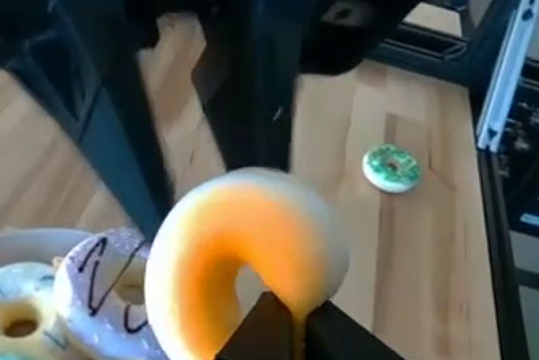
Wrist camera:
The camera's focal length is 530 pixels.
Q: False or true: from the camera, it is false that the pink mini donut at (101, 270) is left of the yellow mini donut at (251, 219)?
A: false
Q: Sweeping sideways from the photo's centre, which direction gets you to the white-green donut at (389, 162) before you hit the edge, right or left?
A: right
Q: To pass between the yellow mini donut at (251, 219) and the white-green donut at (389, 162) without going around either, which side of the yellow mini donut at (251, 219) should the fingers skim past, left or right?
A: right
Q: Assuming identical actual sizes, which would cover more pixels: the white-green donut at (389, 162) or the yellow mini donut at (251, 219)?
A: the yellow mini donut
